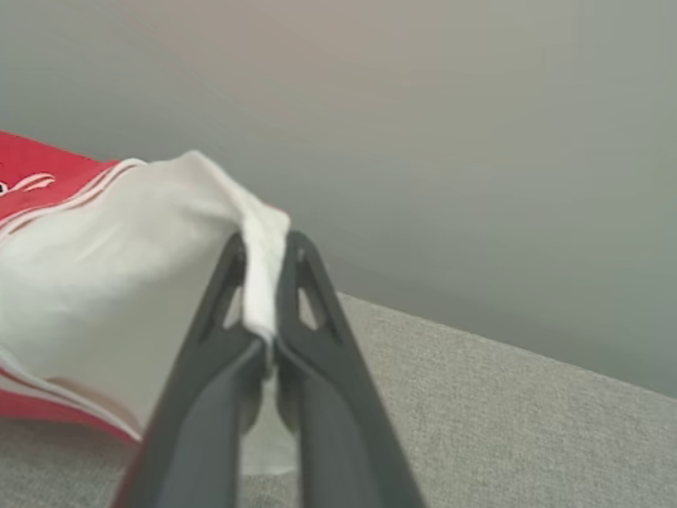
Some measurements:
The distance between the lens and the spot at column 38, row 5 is 45.3 centimetres.
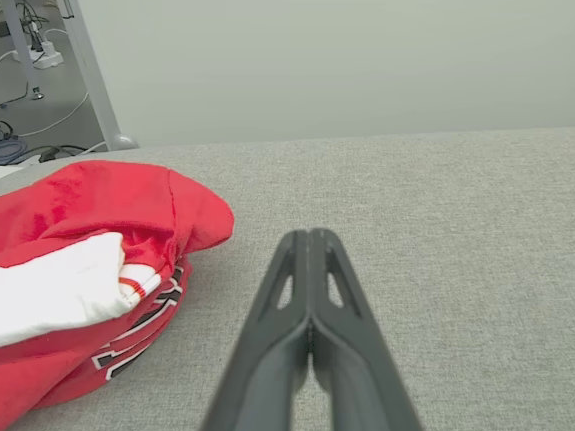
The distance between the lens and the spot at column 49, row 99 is 155.2 centimetres.
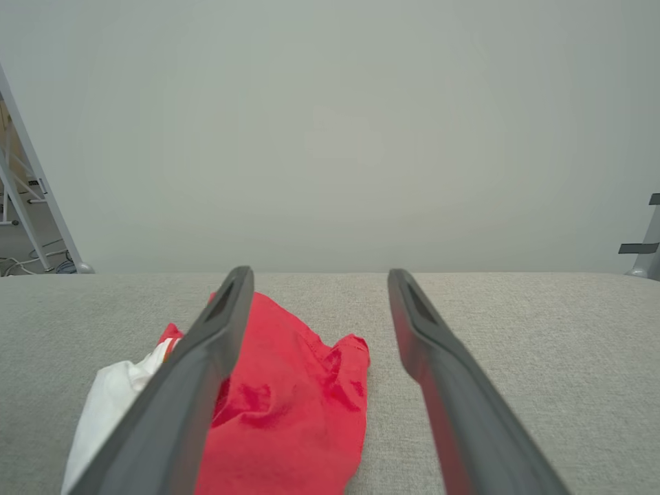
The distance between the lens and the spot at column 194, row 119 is 59.1 centimetres.
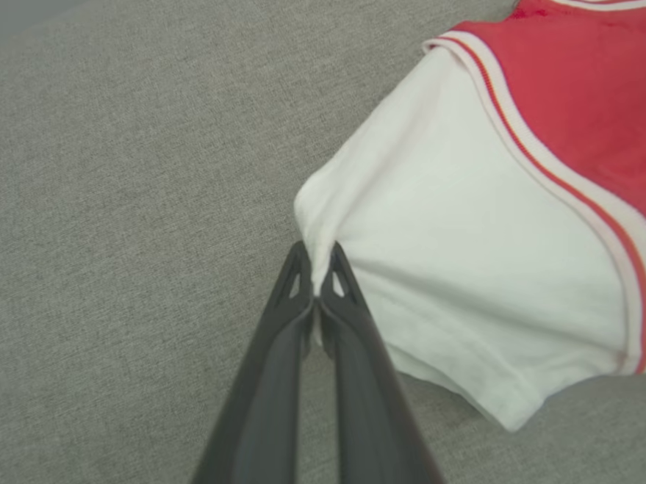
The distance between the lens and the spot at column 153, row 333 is 16.0 centimetres.
